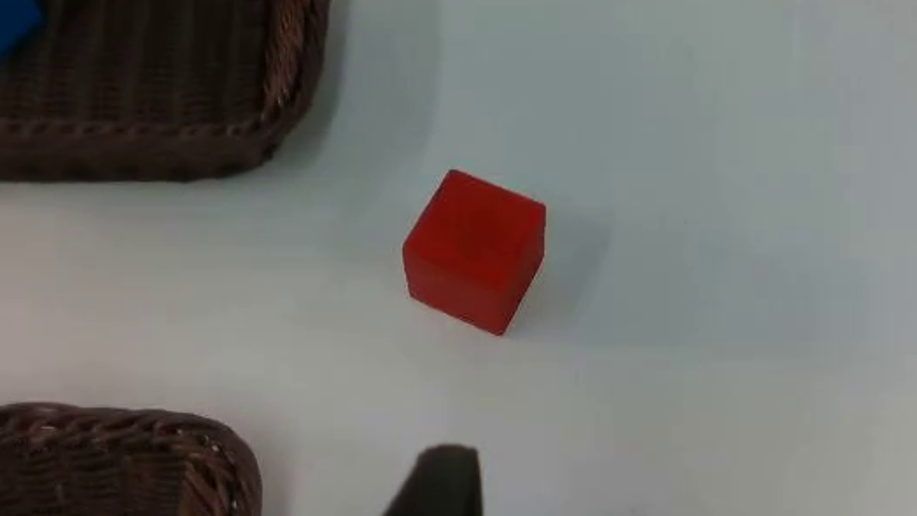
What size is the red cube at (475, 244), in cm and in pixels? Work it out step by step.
Physical size ≈ 6.4 cm
Edge pixels: (446, 312), (501, 188)
Apparent size = √((501 − 446)² + (312 − 188)²) = 136 px
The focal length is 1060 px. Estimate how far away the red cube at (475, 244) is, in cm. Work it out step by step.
Depth = focal length × physical size / apparent size = 1060 × 6.4 / 136 = 49.9 cm
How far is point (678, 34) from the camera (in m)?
0.601
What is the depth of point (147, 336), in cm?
49.6
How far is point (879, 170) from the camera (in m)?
0.550
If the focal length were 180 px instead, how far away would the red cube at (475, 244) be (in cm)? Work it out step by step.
Depth = focal length × physical size / apparent size = 180 × 6.4 / 136 = 8.5 cm
